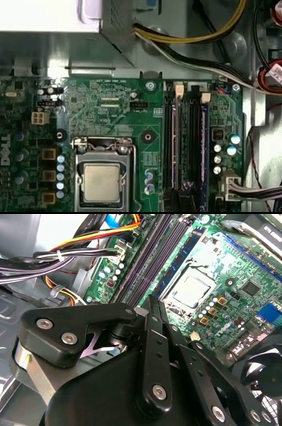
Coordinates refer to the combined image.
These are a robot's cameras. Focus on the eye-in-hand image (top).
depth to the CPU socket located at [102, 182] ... 242 mm
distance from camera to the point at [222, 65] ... 232 mm
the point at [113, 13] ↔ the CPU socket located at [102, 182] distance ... 156 mm
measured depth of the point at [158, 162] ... 244 mm
